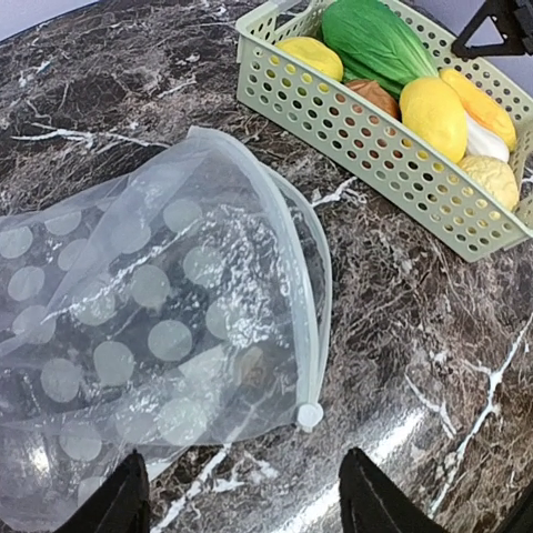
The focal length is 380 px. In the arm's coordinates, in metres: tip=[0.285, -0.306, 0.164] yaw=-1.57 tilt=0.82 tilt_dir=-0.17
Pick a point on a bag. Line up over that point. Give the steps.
Bag: at (149, 313)
Spot straight below the gripper: (206, 439)
Gap right in the image ≈ -0.038 m
Gap up in the image ≈ 0.081 m
Image right, in the arm's axes = (cos(yaw), sin(yaw)) = (cos(-1.57), sin(-1.57)) = (0.001, -1.000)
Image up, in the arm's axes = (-sin(yaw), cos(yaw)) = (1.000, 0.001)
Move = gap right × image right + gap up × image up = -0.038 × (0.001, -1.000) + 0.081 × (1.000, 0.001) = (0.081, 0.038) m
Goal = tip + move = (0.285, -0.306) + (0.081, 0.038) = (0.366, -0.268) m
Length of the move = √(0.081² + 0.038²) = 0.089 m
Lined up before the move (within 0.02 m)? 0.089 ≥ 0.02, so no
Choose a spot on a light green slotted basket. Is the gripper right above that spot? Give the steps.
Light green slotted basket: at (309, 104)
Spot straight below the gripper: (206, 439)
Gap right in the image ≈ 0.075 m
Gap up in the image ≈ 0.244 m
Image right, in the arm's axes = (cos(yaw), sin(yaw)) = (cos(-1.57), sin(-1.57)) = (0.001, -1.000)
Image up, in the arm's axes = (-sin(yaw), cos(yaw)) = (1.000, 0.001)
Move = gap right × image right + gap up × image up = 0.075 × (0.001, -1.000) + 0.244 × (1.000, 0.001) = (0.244, -0.075) m
Goal = tip + move = (0.285, -0.306) + (0.244, -0.075) = (0.529, -0.381) m
Length of the move = √(0.244² + (-0.075)²) = 0.255 m
Lined up (within 0.02 m)? 0.255 ≥ 0.02, so no
